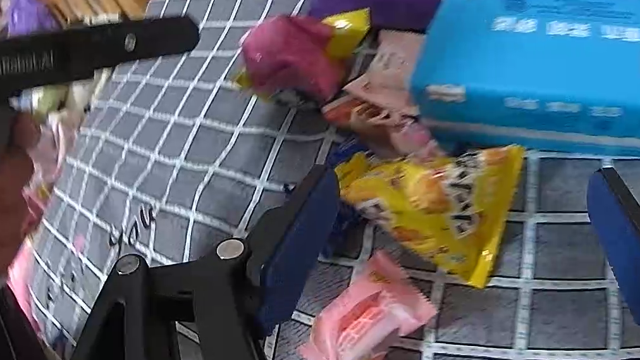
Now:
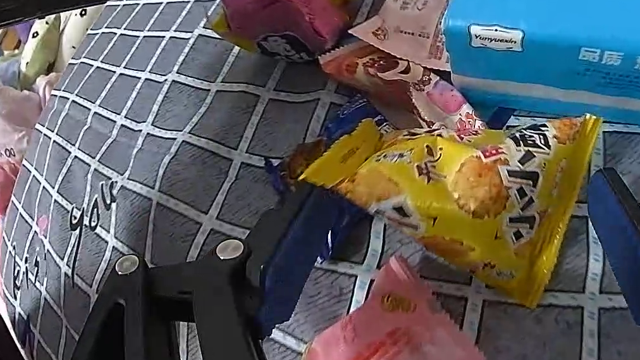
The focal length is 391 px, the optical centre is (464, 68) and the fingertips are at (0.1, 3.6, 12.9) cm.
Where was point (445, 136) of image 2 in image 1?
[411, 162]
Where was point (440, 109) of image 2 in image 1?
[413, 144]
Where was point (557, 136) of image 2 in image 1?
[486, 160]
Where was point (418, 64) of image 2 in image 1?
[397, 111]
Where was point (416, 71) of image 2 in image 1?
[395, 116]
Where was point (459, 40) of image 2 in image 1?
[421, 95]
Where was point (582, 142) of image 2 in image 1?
[509, 164]
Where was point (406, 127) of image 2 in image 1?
[387, 157]
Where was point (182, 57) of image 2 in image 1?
[207, 105]
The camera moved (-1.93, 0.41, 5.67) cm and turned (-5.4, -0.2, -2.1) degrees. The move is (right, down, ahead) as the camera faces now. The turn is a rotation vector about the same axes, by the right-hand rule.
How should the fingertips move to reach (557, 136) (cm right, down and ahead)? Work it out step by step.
Same point in image 1: (486, 160)
Lens distortion: small
Corrected for the turn = (486, 160) rotated by (5.4, 0.2, 2.1) degrees = (484, 123)
Disparity in x = 484 − 557 = -73 px
Pixels from centre = 484 − 464 = 20 px
Depth = (focal length × move right − pixels from centre × move ahead) / disparity = (391 × (-1.93) − 20 × 5.67) / (-73) = (-754.63 − 113.4) / (-73) = -868.03 / (-73) = 11.9 cm
Right of the camera = (x − centre x) × depth / focal length = (557 − 464) × 11.9 / 391 = 2.8 cm
Down from the camera = (y − centre y) × depth / focal length = (136 − 68) × 11.9 / 391 = 2.1 cm
From the fingertips = (right, down, depth) − fingertips = (2.8, 2.1, 11.9) − (0.1, 3.6, 12.9) = (2.7, -1.5, -1.0) cm
Between the fingers? maybe
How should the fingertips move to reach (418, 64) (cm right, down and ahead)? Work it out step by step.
Same point in image 1: (397, 111)
Lens distortion: too large to triangulate
Depth ≈ 17.3 cm
Right of the camera = (x − centre x) × depth / focal length = (418 − 464) × 17.3 / 391 = -2.0 cm
Down from the camera = (y − centre y) × depth / focal length = (64 − 68) × 17.3 / 391 = -0.2 cm
From the fingertips = (right, down, depth) − fingertips = (-2.0, -0.2, 17.3) − (0.1, 3.6, 12.9) = (-2.1, -3.8, 4.4) cm
Between the fingers? no
